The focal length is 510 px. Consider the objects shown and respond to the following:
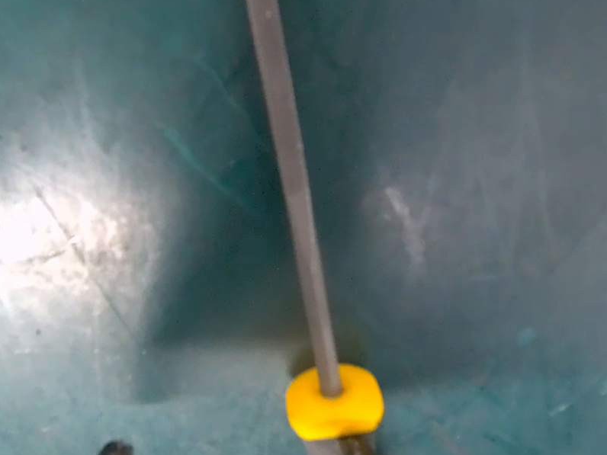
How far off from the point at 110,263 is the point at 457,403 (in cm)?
7.5

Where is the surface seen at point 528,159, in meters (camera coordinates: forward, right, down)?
(0.092, 0.036, -0.011)

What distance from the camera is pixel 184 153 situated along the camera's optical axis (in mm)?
83

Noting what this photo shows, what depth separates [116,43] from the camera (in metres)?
0.074

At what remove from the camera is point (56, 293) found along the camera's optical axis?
0.091 metres

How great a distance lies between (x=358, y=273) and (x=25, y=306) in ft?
0.207

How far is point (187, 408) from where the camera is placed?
0.107 meters

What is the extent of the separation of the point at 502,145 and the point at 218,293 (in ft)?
0.176

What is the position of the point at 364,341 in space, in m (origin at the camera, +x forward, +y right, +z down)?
(0.105, 0.011, 0.020)

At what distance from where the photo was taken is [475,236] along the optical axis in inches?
3.85

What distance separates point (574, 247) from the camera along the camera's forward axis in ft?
0.333

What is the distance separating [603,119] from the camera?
0.299ft

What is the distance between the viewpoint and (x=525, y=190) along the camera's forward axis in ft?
0.312

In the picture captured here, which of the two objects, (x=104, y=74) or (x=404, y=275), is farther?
(x=404, y=275)

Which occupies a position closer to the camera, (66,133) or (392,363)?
(66,133)

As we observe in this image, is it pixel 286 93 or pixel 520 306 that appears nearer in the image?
pixel 286 93

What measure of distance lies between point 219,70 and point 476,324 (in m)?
0.066

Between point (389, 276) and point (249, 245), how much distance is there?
2.6 cm

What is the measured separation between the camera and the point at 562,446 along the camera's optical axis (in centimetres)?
12.3

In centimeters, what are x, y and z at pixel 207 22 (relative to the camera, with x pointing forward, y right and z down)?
(7.5, -1.5, -2.9)
